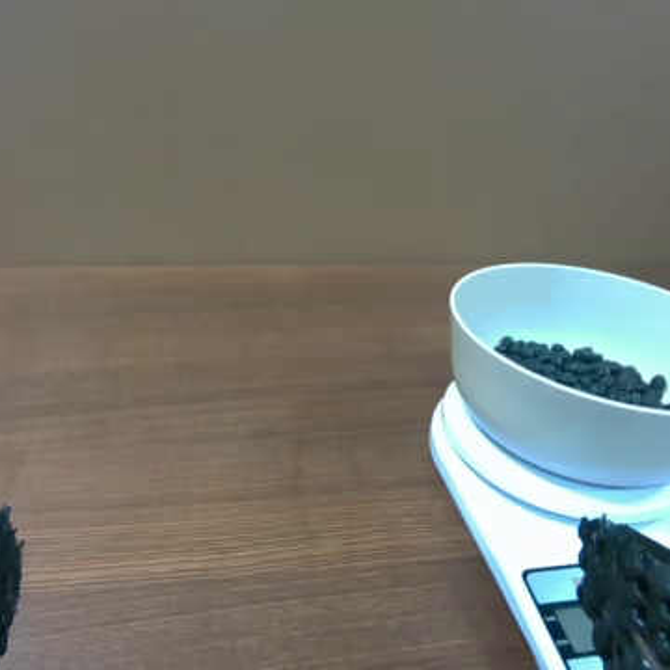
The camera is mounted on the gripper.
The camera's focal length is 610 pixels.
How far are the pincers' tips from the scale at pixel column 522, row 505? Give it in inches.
My estimate: 9.8 inches.
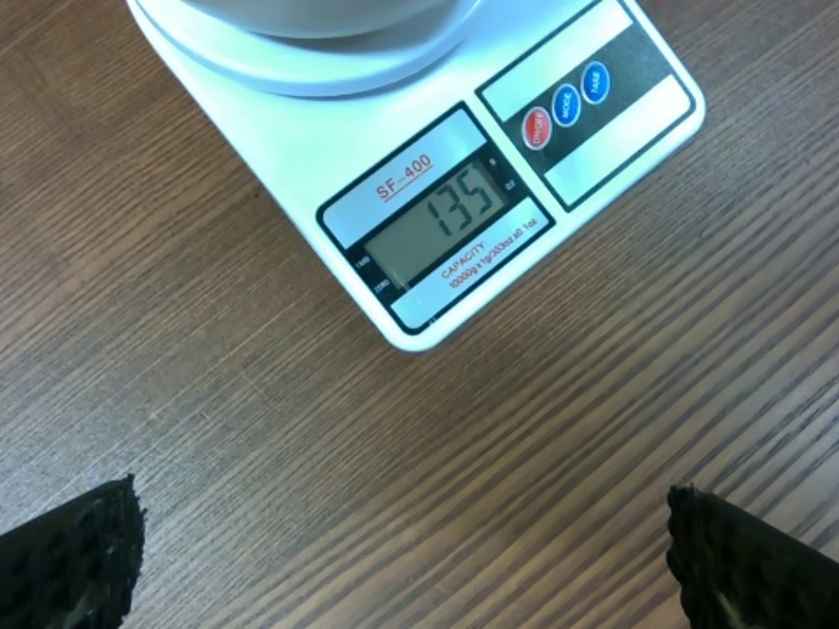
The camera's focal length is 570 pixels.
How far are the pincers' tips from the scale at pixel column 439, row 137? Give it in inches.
My estimate: 5.6 inches.
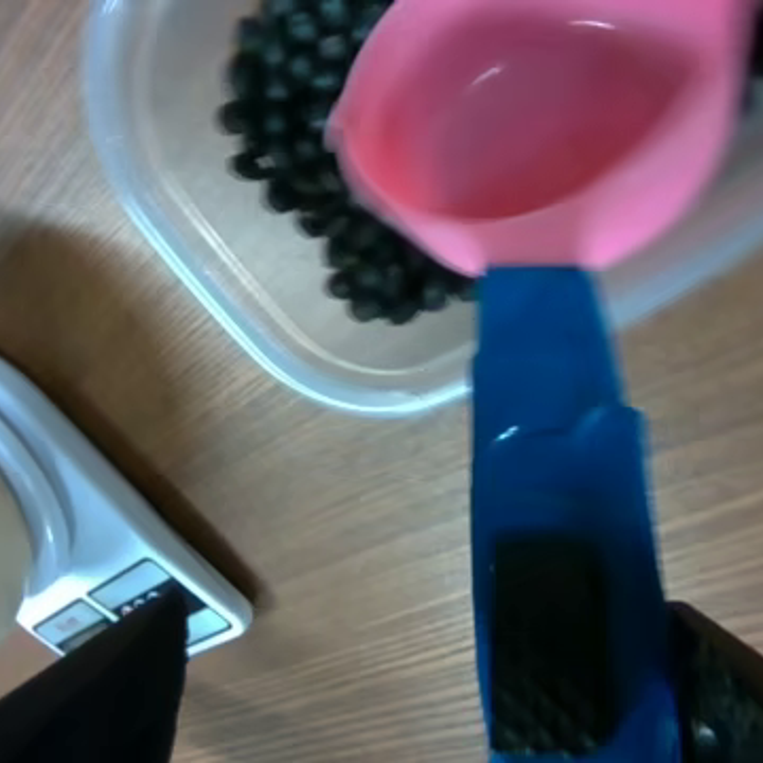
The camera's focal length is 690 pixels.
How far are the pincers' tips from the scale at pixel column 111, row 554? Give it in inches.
My estimate: 11.0 inches.
